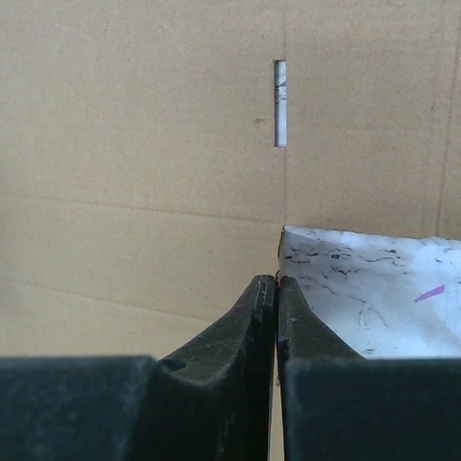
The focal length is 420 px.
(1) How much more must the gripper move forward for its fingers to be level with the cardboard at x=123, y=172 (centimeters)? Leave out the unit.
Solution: 5.4
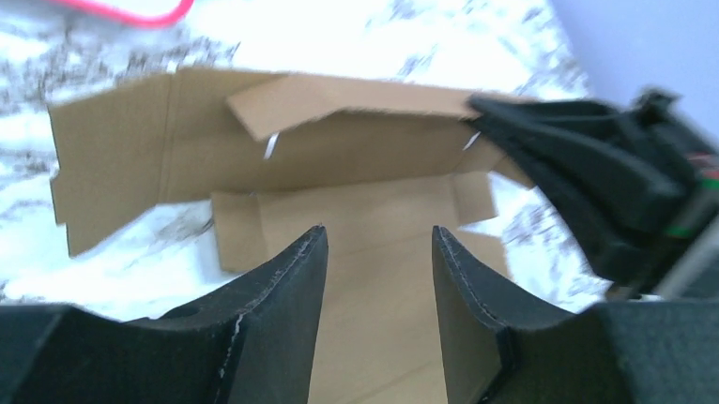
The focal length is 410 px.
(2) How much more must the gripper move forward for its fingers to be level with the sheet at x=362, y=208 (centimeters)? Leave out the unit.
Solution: 10.1
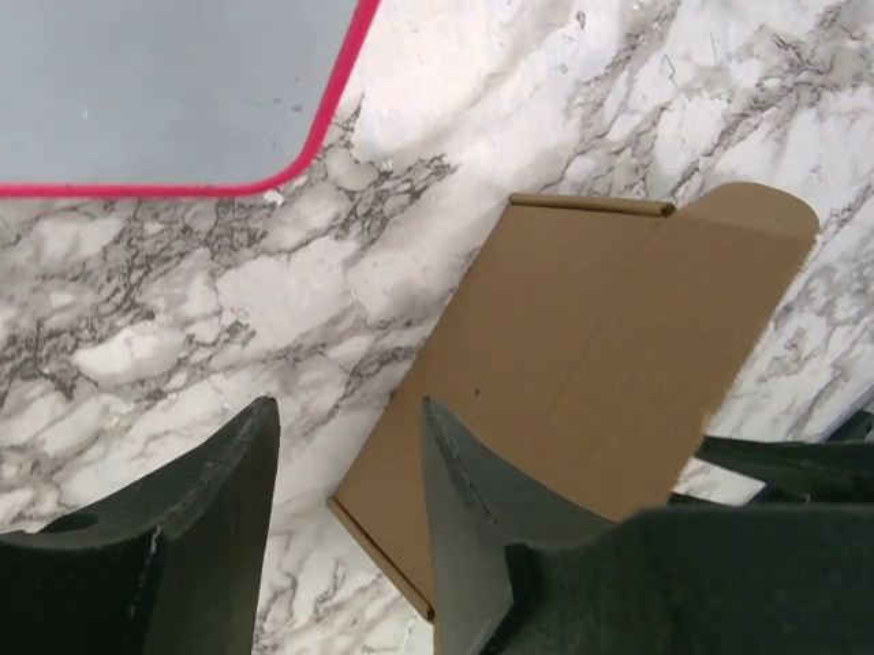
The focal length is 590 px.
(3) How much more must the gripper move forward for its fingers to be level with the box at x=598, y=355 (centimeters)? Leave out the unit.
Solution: 5.4
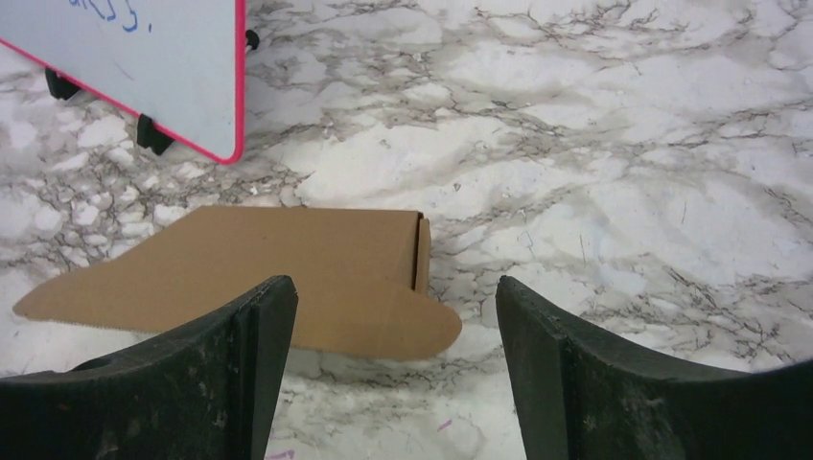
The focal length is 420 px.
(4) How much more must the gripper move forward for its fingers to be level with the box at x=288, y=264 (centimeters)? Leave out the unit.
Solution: 6.0
